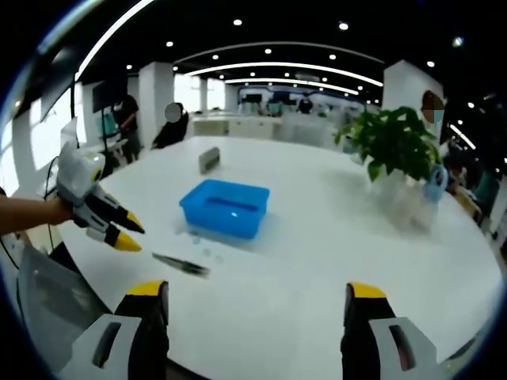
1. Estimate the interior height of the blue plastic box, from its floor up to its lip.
about 50 mm
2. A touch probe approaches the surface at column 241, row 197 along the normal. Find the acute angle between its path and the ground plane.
about 9 degrees
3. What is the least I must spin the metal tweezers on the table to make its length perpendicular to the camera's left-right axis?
about 79 degrees
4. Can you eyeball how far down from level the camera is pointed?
about 29 degrees
